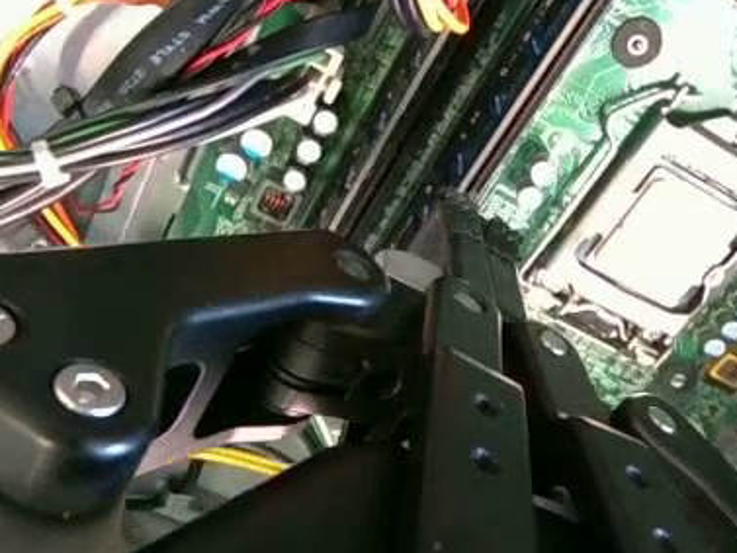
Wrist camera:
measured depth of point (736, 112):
19 cm
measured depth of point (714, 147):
19 cm
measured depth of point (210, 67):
14 cm
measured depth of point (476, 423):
9 cm
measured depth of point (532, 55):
18 cm
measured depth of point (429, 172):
20 cm
